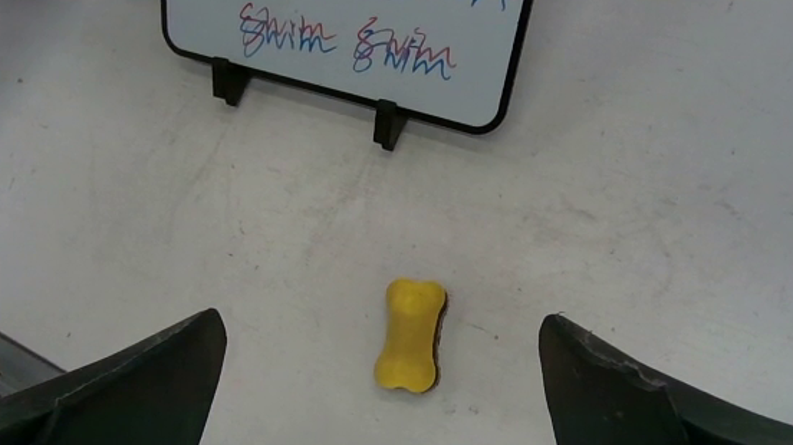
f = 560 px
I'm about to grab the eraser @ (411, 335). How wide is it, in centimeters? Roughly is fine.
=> Roughly 3 cm.
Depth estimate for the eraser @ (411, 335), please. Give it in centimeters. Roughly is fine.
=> Roughly 37 cm.
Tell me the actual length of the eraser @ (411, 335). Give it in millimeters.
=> Roughly 72 mm.
